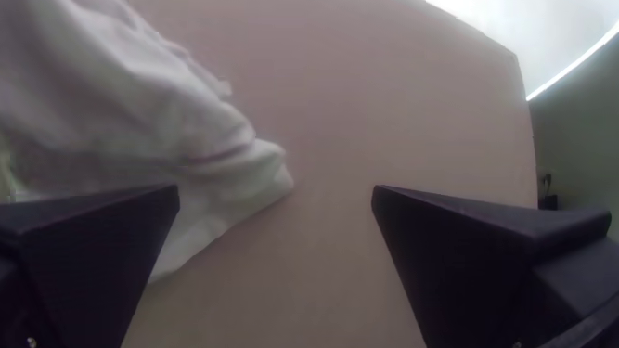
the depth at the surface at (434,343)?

~0.077 m

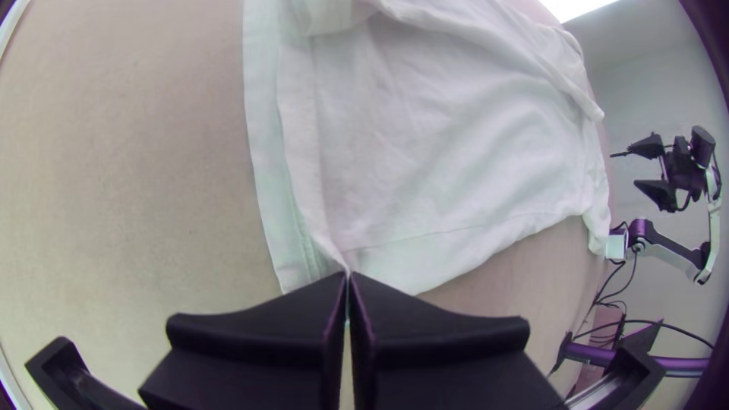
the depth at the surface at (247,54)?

~0.114 m

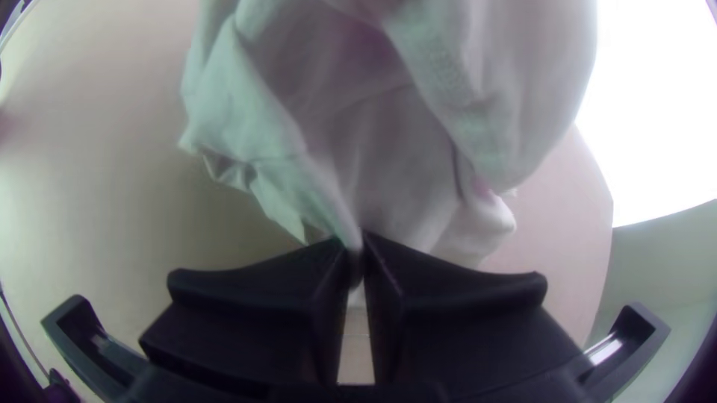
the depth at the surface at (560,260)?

~0.237 m

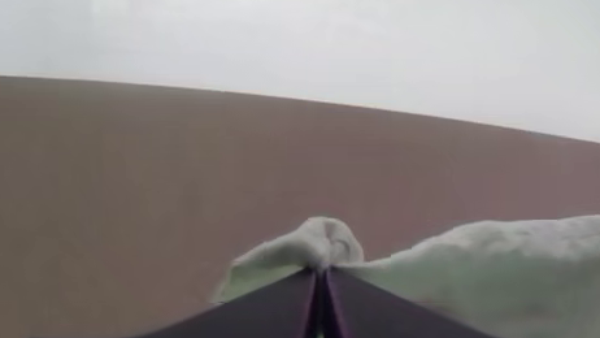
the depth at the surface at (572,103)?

~0.719 m

